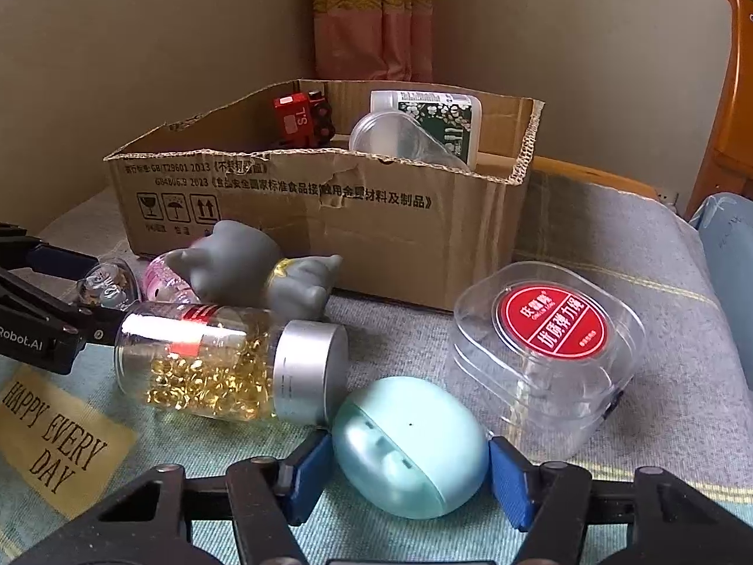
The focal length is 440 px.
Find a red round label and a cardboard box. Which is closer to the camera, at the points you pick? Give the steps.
Red round label: at (557, 322), depth ~ 16.5 cm
Cardboard box: at (417, 232), depth ~ 19.0 cm
Compare the depths: 16.5 < 19.0
Closer to the camera: red round label
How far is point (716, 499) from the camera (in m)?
0.147
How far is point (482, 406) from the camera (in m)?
0.170
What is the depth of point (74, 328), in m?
0.147
